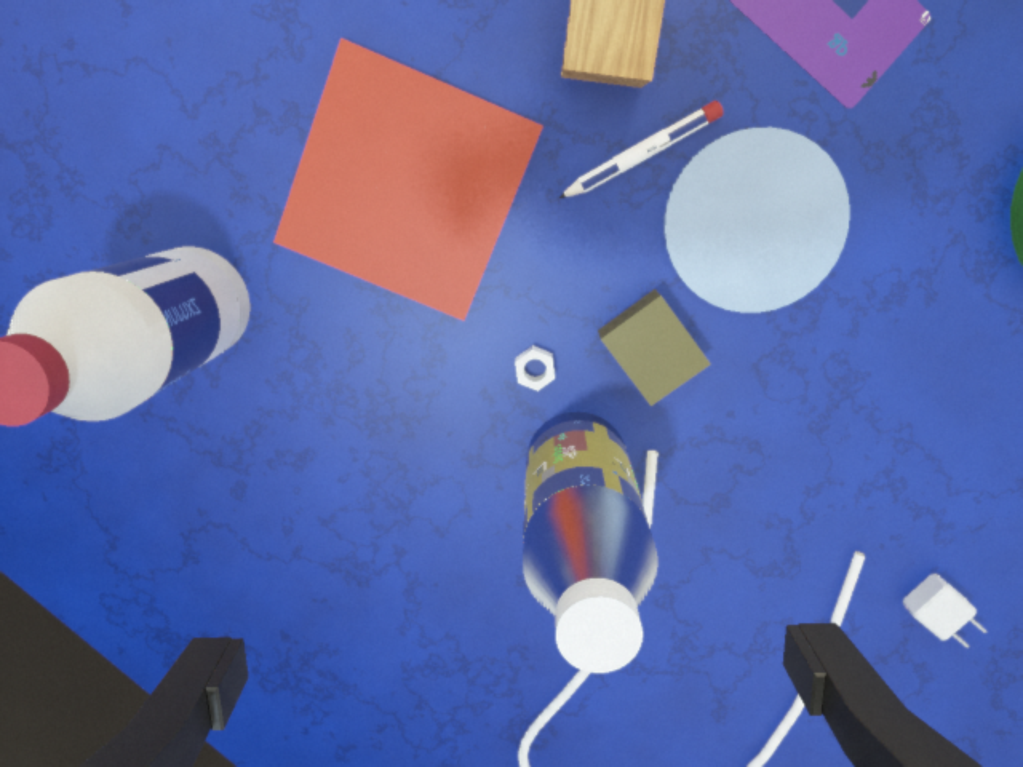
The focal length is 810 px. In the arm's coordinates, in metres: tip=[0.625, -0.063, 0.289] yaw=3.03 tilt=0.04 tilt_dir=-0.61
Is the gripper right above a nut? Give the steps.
Nut: pixel (529, 379)
Where the gripper would land: (529, 340)
Error right in the picture ~ 0.000 m
Error up in the picture ~ -0.019 m
Picture right, in the arm's axes = (cos(yaw), sin(yaw)) = (cos(3.03), sin(3.03)) = (-0.994, 0.111)
Picture up, in the arm's axes = (-sin(yaw), cos(yaw)) = (-0.111, -0.994)
Move = error right * picture right + error up * picture up = 0.000 * (-0.994, 0.111) + (-0.019) * (-0.111, -0.994) = (0.002, 0.019) m
Target = tip + move = (0.625, -0.063) + (0.002, 0.019) = (0.627, -0.044) m
Distance to move = sqrt(0.002**2 + 0.019**2) = 0.019 m
Lined up (within 0.02 m)? 0.019 < 0.02, so yes
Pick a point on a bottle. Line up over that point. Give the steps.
Bottle: pixel (587, 539)
Where the gripper would land: (529, 340)
Error right in the picture ~ 0.023 m
Error up in the picture ~ -0.048 m
Picture right, in the arm's axes = (cos(yaw), sin(yaw)) = (cos(3.03), sin(3.03)) = (-0.994, 0.111)
Picture up, in the arm's axes = (-sin(yaw), cos(yaw)) = (-0.111, -0.994)
Move = error right * picture right + error up * picture up = 0.023 * (-0.994, 0.111) + (-0.048) * (-0.111, -0.994) = (-0.018, 0.050) m
Target = tip + move = (0.625, -0.063) + (-0.018, 0.050) = (0.607, -0.013) m
Distance to move = sqrt((-0.018)**2 + 0.050**2) = 0.053 m
Lined up already (within 0.02 m)? 0.053 >= 0.02, so no
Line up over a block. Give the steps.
Block: pixel (652, 347)
Where the gripper would land: (529, 340)
Error right in the picture ~ 0.062 m
Error up in the picture ~ 0.001 m
Picture right, in the arm's axes = (cos(yaw), sin(yaw)) = (cos(3.03), sin(3.03)) = (-0.994, 0.111)
Picture up, in the arm's axes = (-sin(yaw), cos(yaw)) = (-0.111, -0.994)
Move = error right * picture right + error up * picture up = 0.062 * (-0.994, 0.111) + 0.001 * (-0.111, -0.994) = (-0.062, 0.006) m
Target = tip + move = (0.625, -0.063) + (-0.062, 0.006) = (0.563, -0.057) m
Distance to move = sqrt((-0.062)**2 + 0.006**2) = 0.062 m
Lined up already (within 0.02 m)? 0.062 >= 0.02, so no
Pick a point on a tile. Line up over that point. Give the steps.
Tile: pixel (405, 181)
Where the gripper would land: (529, 340)
Error right in the picture ~ -0.061 m
Error up in the picture ~ 0.083 m
Picture right, in the arm's axes = (cos(yaw), sin(yaw)) = (cos(3.03), sin(3.03)) = (-0.994, 0.111)
Picture up, in the arm's axes = (-sin(yaw), cos(yaw)) = (-0.111, -0.994)
Move = error right * picture right + error up * picture up = -0.061 * (-0.994, 0.111) + 0.083 * (-0.111, -0.994) = (0.051, -0.089) m
Target = tip + move = (0.625, -0.063) + (0.051, -0.089) = (0.676, -0.152) m
Distance to move = sqrt(0.051**2 + (-0.089)**2) = 0.103 m
Lined up already (within 0.02 m)? 0.103 >= 0.02, so no
